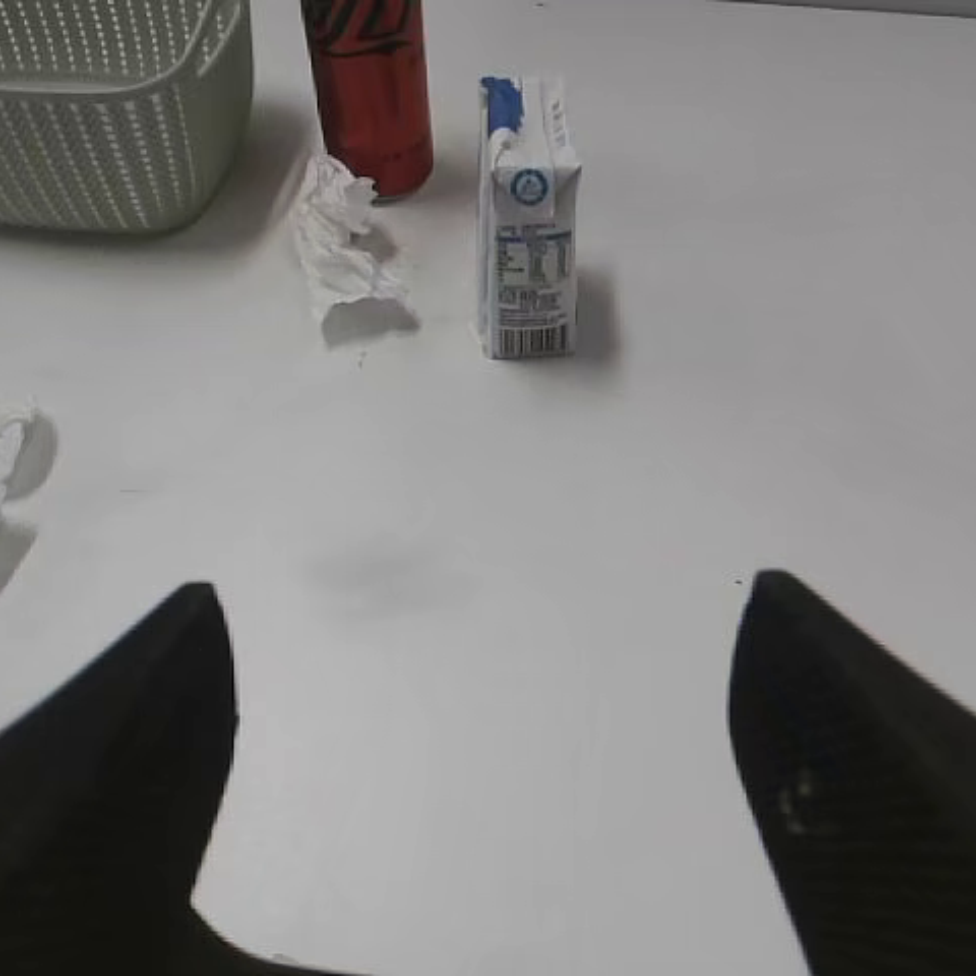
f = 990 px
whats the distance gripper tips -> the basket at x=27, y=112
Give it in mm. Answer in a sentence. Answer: Measured at the fingertips, my distance to the basket is 410 mm.
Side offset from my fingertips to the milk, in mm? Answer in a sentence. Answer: Measured sideways from the fingers, the position of the milk is 21 mm right.
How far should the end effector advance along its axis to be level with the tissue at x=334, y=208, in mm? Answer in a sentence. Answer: To be level with the tissue at x=334, y=208, the gripper must still advance 383 mm.
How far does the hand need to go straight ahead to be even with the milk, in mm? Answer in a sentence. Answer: Moving straight along its axis, the tool tip reaches the level of the milk after 298 mm.
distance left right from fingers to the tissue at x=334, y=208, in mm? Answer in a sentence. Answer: The lateral offset of the tissue at x=334, y=208 from the gripper fingertips is 66 mm left.
